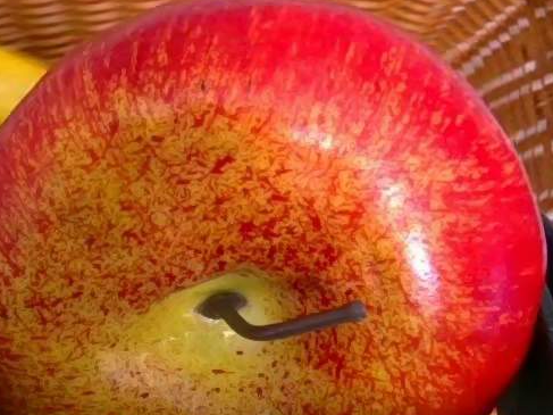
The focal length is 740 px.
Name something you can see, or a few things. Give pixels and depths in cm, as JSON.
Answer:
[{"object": "red apple", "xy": [248, 266], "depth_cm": 8.0}]

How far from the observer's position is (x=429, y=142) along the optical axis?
8.3cm

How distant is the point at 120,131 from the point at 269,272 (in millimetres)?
22

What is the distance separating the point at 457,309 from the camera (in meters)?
0.083

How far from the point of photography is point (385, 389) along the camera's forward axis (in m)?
0.082

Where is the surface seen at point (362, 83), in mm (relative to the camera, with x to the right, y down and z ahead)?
(9, -13, 82)

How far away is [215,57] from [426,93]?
2.4cm

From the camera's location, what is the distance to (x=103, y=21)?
0.316 m

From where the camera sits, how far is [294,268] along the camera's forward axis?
80 mm

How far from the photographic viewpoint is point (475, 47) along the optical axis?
1.052 ft

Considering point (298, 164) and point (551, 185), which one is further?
point (551, 185)

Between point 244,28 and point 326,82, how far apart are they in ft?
0.036

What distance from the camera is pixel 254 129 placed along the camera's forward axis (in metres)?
0.078

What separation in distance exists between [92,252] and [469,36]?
27.2cm

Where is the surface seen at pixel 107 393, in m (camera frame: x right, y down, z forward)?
(-0.019, 0.021, 0.081)

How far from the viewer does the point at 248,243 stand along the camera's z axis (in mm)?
79
